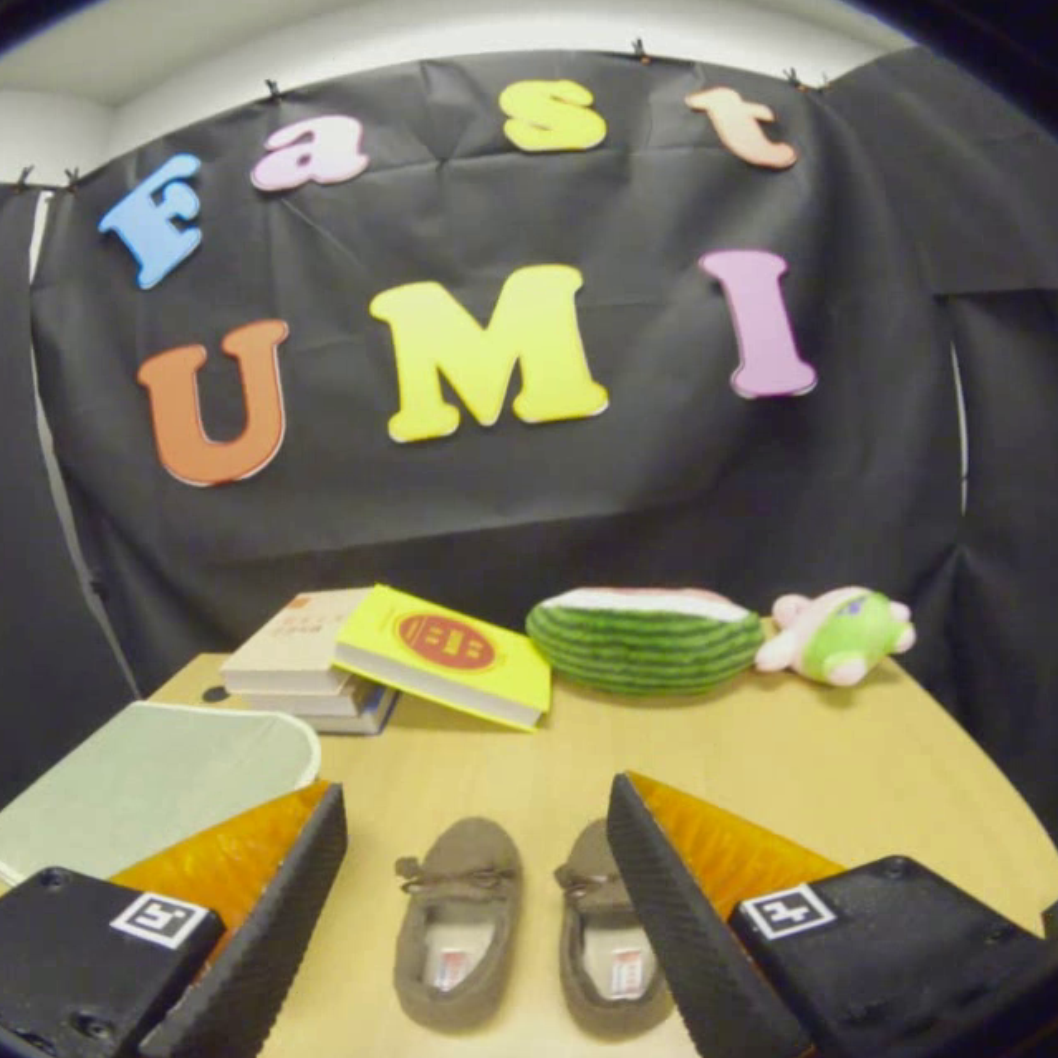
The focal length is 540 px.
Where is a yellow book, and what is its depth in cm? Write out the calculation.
Location: (413, 644)
Opposite edges: (346, 621), (548, 692)
Size in pixels = √((548 − 346)² + (692 − 621)²) = 214 px
Real size ≈ 26.9 cm
Depth = focal length × real size / size in pixels = 540 × 26.9 / 214 = 67.9 cm
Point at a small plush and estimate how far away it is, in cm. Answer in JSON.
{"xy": [846, 628], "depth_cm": 53.1}
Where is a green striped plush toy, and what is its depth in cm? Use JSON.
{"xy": [633, 641], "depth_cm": 61.0}
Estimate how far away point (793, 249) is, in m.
0.661
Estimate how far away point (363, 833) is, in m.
0.471
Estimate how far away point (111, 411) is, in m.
0.896
